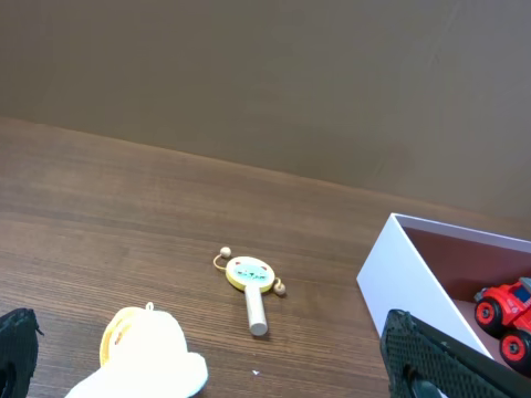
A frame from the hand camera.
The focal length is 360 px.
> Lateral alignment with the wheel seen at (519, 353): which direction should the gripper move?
Right.
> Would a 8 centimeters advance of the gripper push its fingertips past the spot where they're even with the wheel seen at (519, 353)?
No.
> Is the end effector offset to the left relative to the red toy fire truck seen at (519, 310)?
Yes.
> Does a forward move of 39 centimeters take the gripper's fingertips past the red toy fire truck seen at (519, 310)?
Yes.
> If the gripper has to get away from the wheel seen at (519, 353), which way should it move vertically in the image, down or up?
Up.
